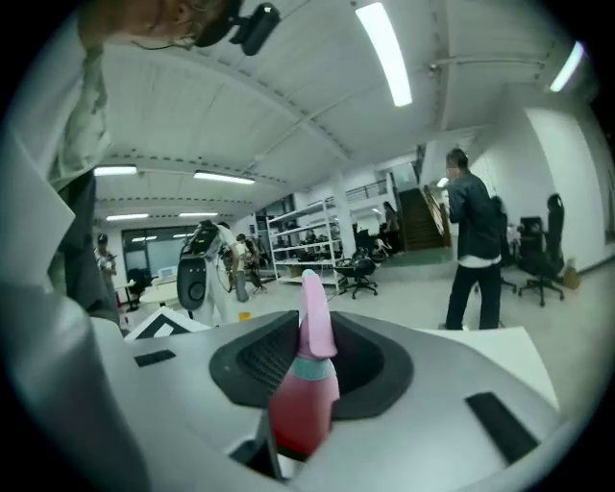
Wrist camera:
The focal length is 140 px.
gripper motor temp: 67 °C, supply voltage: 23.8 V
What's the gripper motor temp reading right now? 67 °C
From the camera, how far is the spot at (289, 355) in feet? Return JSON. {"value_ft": 0.3}
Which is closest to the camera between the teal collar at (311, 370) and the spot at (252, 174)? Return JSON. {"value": "teal collar at (311, 370)"}
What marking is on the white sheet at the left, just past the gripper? It has a bold black angular shape printed on a white background.
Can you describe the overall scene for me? The gripper is in the foreground with a pink object between its jaws, in a bright open indoor workspace. Several people are around the room, with one in a dark jacket standing on the right. Behind them are white shelves, office chairs and a staircase, with long lights on the ceiling.
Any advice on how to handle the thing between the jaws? Grip it gently around its wider body and keep it upright, rather than squeezing the narrow tip.
